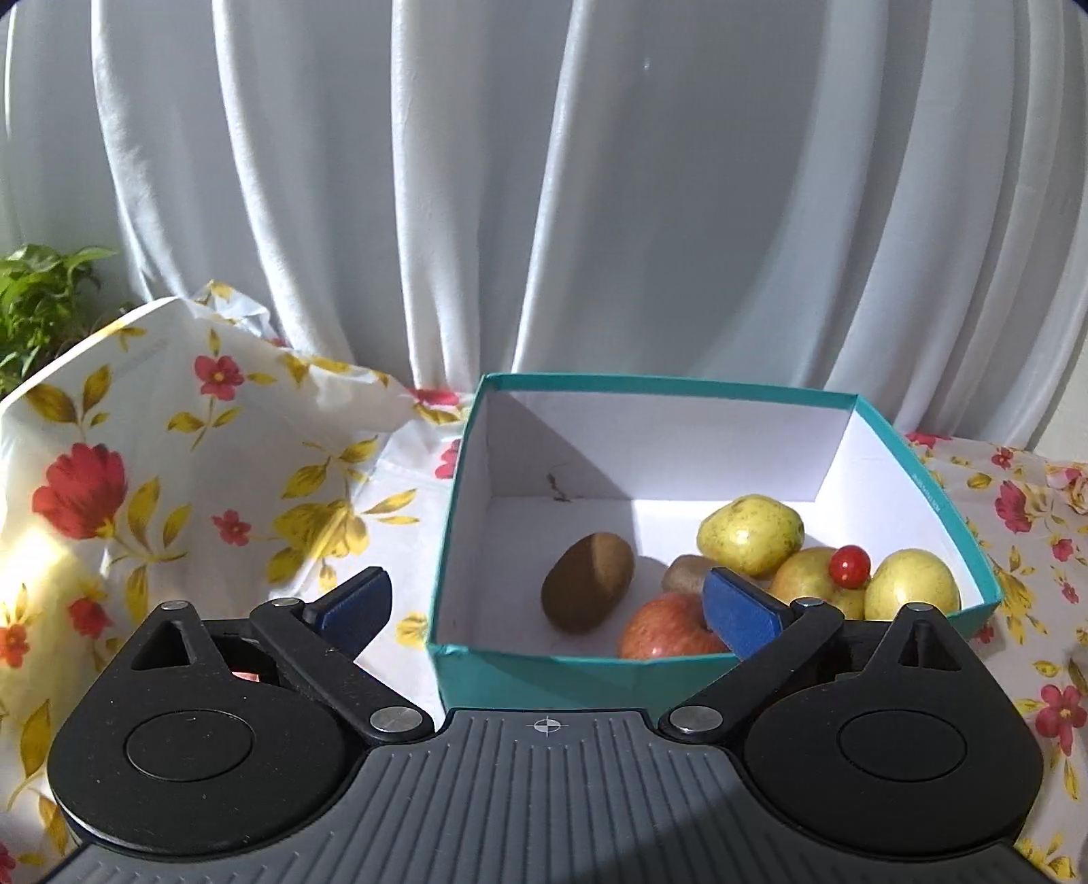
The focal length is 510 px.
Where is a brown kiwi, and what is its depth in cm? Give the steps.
Position in the image: (589, 582)
Edge pixels: (559, 559), (617, 606)
Size in pixels = √((617 − 559)² + (606 − 559)²) = 75 px
Real size ≈ 4.5 cm
Distance = focal length × real size ÷ size in pixels = 510 × 4.5 ÷ 75 = 30.6 cm
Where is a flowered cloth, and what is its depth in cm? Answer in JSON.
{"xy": [171, 490], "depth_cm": 29.4}
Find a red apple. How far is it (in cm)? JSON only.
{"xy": [664, 630], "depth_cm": 23.4}
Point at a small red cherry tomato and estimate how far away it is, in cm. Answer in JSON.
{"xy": [851, 565], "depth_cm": 24.5}
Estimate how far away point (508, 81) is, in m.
0.327
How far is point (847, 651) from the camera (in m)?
0.080
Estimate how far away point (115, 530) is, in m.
0.255
